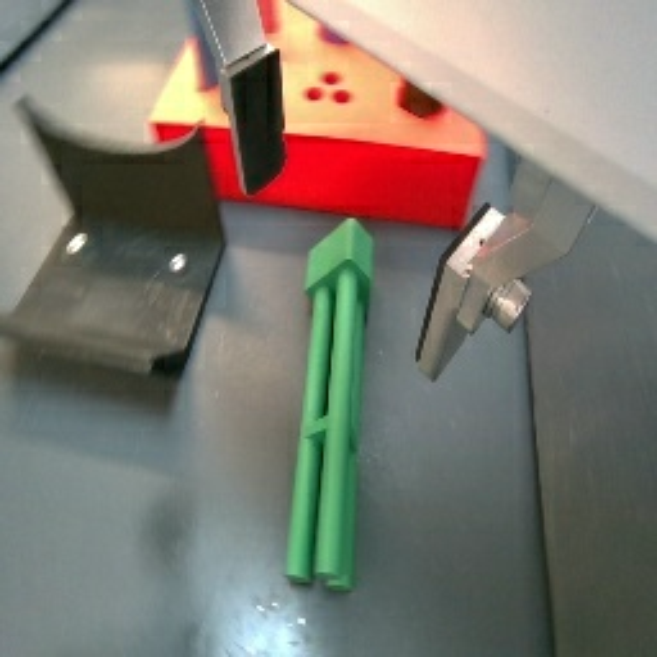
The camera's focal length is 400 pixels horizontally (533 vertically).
Range to the point at x=55, y=62?
(1) 244 mm
(2) 144 mm
(3) 411 mm
(4) 85 mm
3
Which sits further from the lens, the point at x=350, y=109 or the point at x=111, y=458?
(1) the point at x=111, y=458
(2) the point at x=350, y=109
2
Estimate the camera's range to the point at x=114, y=588.
(1) 399 mm
(2) 191 mm
(3) 1745 mm
(4) 835 mm
2
How much distance lies between the point at x=514, y=612 and the point at x=114, y=588, point to point?
(1) 190 mm
(2) 90 mm
1
How far does the camera sit from the point at x=514, y=612?
(1) 333 mm
(2) 185 mm
2
Give me the range from the camera to the point at x=630, y=435.
(1) 366 mm
(2) 90 mm
(3) 181 mm
(4) 740 mm
3
Distance between the point at x=111, y=458 and the point at x=630, y=435 please
(1) 157 mm
(2) 261 mm
2
For this image, is the point at x=73, y=591 less than 290 mm away from the camera?
(1) Yes
(2) No
1
